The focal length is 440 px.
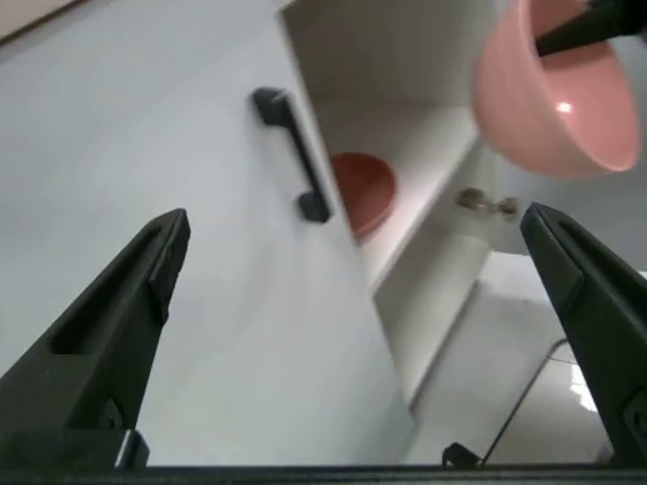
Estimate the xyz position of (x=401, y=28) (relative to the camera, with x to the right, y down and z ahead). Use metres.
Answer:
(0.106, -0.289, 0.603)

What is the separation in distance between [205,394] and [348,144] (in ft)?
1.556

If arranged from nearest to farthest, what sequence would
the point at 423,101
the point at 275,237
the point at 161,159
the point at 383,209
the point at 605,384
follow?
the point at 605,384 → the point at 161,159 → the point at 275,237 → the point at 383,209 → the point at 423,101

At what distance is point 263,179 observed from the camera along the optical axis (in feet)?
0.835

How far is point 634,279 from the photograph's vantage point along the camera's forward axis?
95mm

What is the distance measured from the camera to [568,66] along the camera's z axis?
1.176 ft

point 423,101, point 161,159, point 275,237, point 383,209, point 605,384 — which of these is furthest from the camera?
point 423,101

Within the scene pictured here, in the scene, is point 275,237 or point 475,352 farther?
point 475,352

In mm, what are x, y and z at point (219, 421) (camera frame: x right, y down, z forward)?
(-64, 110, 271)

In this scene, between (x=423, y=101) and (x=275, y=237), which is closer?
(x=275, y=237)

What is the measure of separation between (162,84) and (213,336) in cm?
13.5

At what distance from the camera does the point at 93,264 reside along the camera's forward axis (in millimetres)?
189

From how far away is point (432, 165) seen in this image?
1.892 ft

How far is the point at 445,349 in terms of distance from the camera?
0.807 m

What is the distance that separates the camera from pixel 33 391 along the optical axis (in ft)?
0.233

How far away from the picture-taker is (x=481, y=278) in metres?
0.898

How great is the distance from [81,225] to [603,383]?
0.184m

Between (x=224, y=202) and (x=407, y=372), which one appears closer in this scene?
(x=224, y=202)

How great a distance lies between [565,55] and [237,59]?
0.915 feet

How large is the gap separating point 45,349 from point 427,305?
2.344ft

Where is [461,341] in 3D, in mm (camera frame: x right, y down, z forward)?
(256, 183, 813)

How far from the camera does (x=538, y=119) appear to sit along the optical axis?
0.283m
